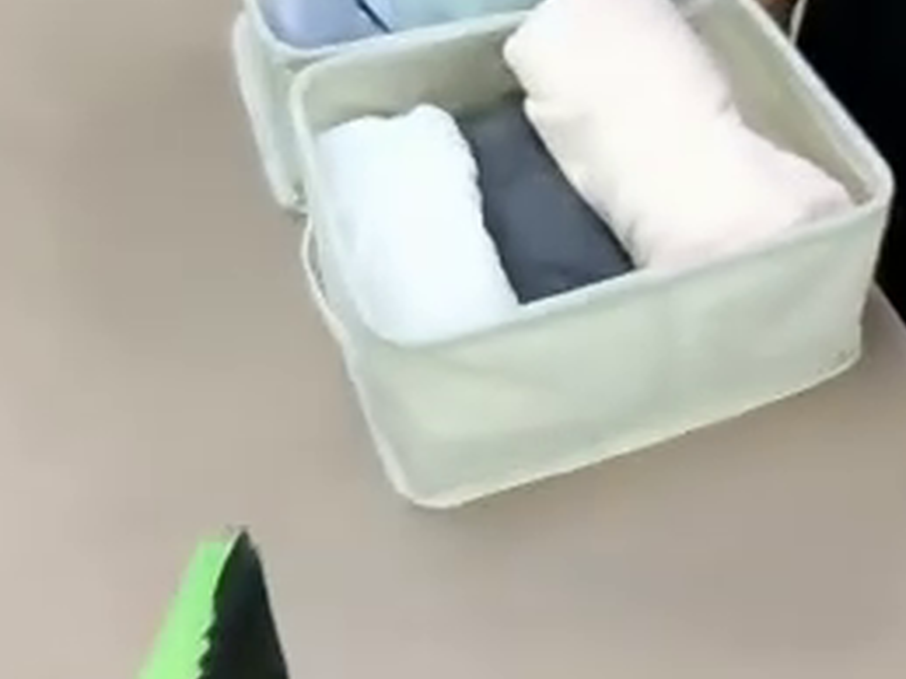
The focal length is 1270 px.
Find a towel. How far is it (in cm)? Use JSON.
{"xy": [634, 113], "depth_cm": 67.2}
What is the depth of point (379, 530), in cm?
64.9
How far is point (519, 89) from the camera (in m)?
0.778
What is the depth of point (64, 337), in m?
0.722
